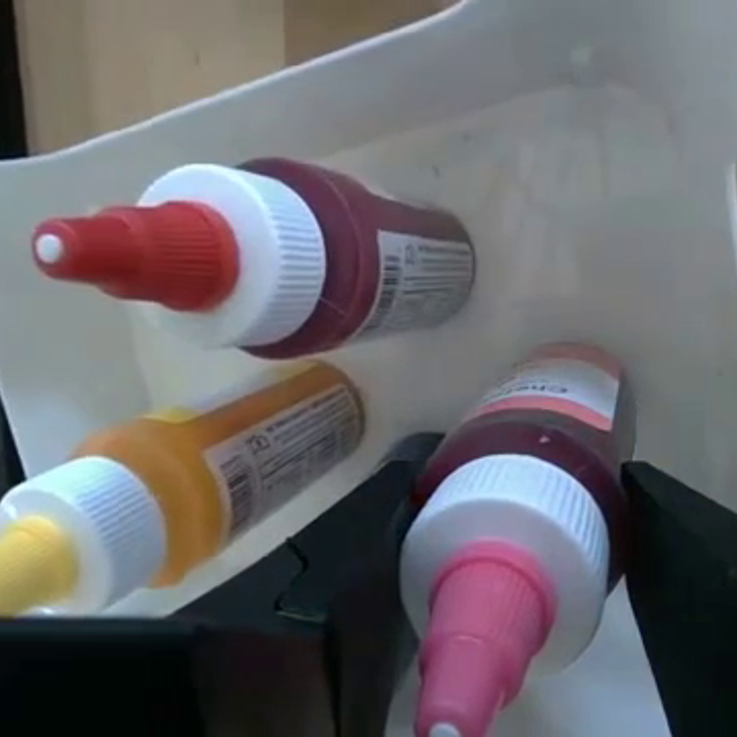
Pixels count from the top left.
fingertip plane to the yellow-capped bottle seen at (142, 502) (centimeters):
1.0
tool tip to the pink-capped bottle seen at (521, 535) (centimeters):
2.9
jaw alignment to the yellow-capped bottle seen at (142, 502) (centimeters):
6.7 to the left, then 0.8 down
in-plane offset from the tool axis to the red-capped bottle seen at (283, 250) (centimeters):
3.4 to the left, then 4.0 up
depth at the red-capped bottle seen at (283, 250) (centimeters):
9.6
